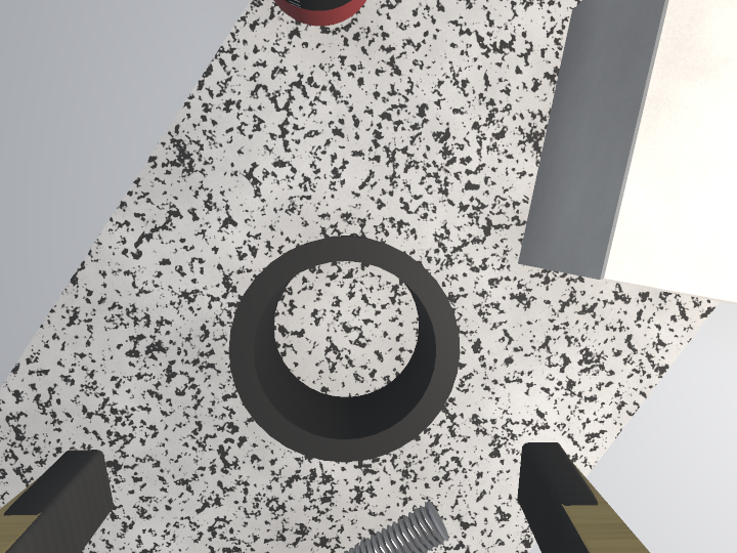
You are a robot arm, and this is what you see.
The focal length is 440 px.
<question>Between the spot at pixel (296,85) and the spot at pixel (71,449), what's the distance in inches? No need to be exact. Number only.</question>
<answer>9</answer>
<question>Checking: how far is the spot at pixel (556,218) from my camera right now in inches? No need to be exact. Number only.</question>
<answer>8</answer>
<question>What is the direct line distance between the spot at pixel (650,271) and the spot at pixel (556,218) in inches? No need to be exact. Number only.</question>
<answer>2</answer>
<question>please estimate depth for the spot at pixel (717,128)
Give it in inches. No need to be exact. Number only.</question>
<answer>6</answer>
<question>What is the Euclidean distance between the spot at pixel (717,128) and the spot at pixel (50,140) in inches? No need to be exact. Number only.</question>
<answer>11</answer>
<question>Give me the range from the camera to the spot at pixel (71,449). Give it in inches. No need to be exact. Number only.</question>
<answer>9</answer>
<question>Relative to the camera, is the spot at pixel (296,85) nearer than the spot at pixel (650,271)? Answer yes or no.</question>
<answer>No</answer>
